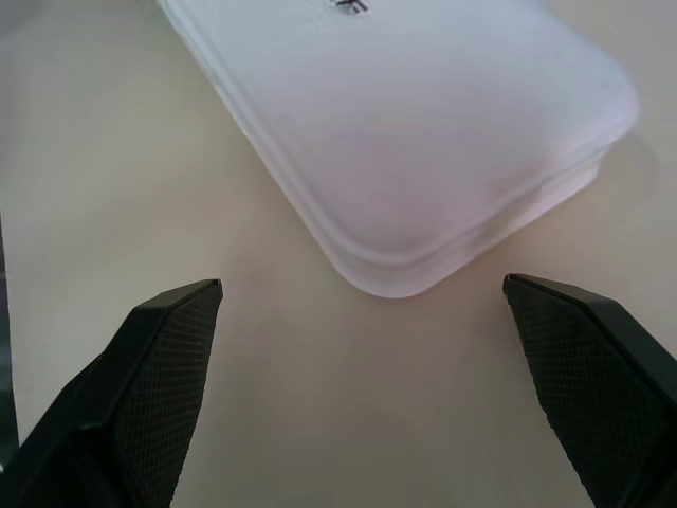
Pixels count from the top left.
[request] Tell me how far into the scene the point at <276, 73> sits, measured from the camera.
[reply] 12.0 cm.
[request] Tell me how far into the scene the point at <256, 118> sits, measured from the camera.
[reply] 11.5 cm.
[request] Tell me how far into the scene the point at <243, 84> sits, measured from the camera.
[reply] 12.0 cm.
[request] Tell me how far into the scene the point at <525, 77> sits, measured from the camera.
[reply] 10.6 cm.
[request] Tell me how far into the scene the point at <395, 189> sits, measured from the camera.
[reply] 9.2 cm.
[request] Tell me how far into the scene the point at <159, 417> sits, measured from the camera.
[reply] 6.5 cm.
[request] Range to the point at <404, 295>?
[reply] 10.6 cm.
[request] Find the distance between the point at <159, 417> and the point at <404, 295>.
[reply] 6.3 cm.
